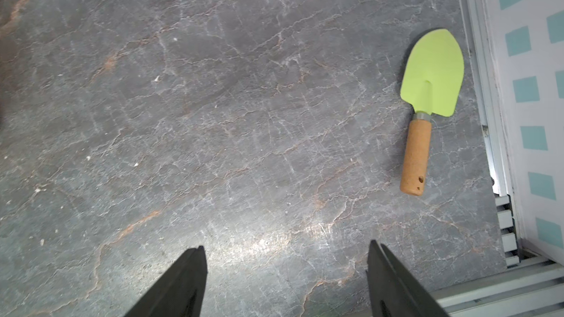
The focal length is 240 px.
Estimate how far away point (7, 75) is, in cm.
26.2
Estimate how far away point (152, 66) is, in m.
0.272
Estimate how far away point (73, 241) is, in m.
0.266
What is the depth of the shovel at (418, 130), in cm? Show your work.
Actual span ≈ 19.1 cm
Endpoints: (402, 191), (446, 29)
Span in pixels = √((446 - 402)² + (191 - 29)²) = 168 px
Distance = focal length · actual span / span in pixels = 240 · 19.1 / 168 = 27.3 cm
